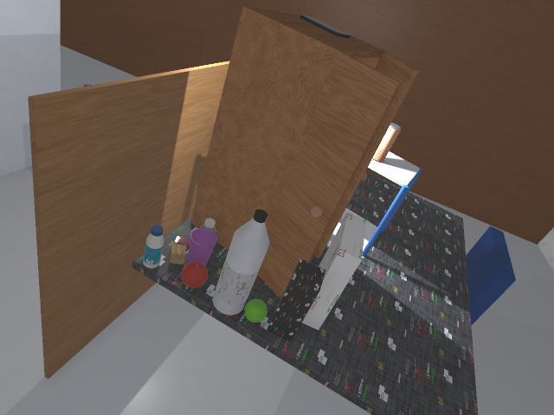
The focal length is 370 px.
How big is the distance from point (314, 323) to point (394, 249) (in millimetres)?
612

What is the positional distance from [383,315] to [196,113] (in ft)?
3.665

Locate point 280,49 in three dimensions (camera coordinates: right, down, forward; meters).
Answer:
(0.009, -0.362, 0.839)

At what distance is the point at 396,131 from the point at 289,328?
2.397ft

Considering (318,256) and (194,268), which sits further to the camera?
(318,256)

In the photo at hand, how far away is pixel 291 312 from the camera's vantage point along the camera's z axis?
2.974 feet

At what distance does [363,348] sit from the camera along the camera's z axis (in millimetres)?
1016

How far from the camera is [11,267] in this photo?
192.3 centimetres

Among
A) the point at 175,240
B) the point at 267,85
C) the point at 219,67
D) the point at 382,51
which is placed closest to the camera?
the point at 267,85

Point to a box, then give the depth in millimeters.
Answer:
(296,299), 881 millimeters

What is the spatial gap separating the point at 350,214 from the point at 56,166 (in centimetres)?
84.0

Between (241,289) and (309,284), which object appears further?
(241,289)

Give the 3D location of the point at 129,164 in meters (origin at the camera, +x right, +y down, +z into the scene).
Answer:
(-0.542, -0.157, 1.346)

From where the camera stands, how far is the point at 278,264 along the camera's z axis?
1.037m

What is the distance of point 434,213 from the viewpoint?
73.19 inches

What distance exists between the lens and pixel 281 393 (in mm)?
1840

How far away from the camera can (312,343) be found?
974 mm

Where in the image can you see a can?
[387, 143]

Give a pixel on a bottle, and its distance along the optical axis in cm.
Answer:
(153, 247), 96.2 cm

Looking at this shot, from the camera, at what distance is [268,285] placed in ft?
3.561
